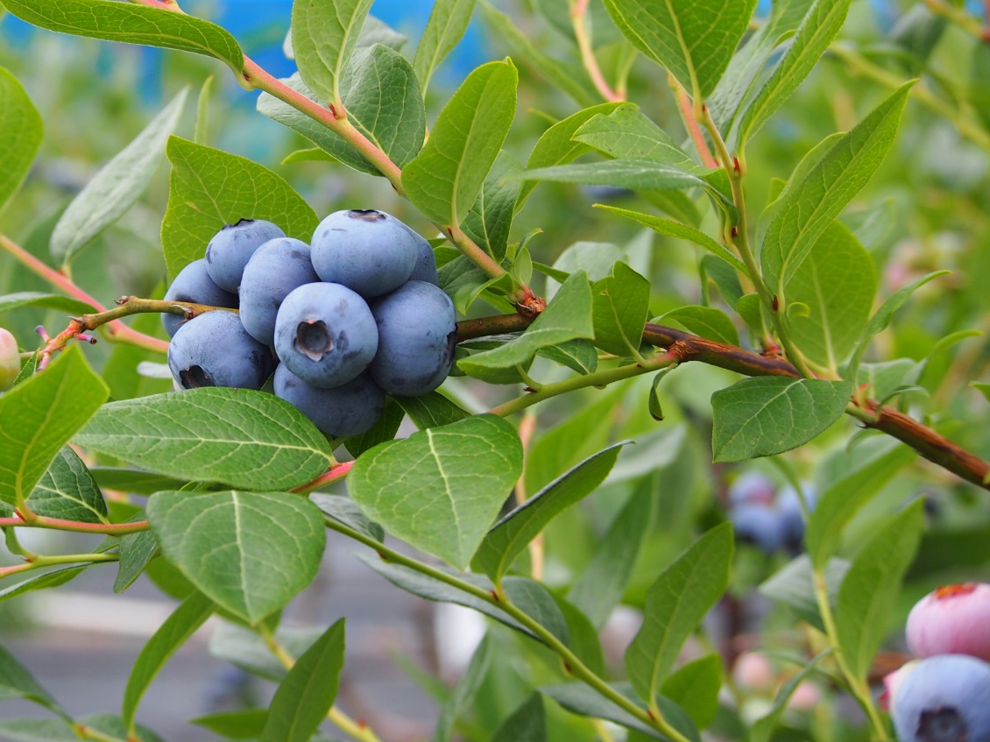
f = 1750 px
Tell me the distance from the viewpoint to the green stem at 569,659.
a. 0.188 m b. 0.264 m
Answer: b
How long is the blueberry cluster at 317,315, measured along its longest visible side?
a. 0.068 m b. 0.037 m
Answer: b
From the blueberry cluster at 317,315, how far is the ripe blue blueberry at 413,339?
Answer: 0.013 m.
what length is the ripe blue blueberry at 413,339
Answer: 0.014 m.
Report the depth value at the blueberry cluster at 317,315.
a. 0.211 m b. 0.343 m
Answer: a
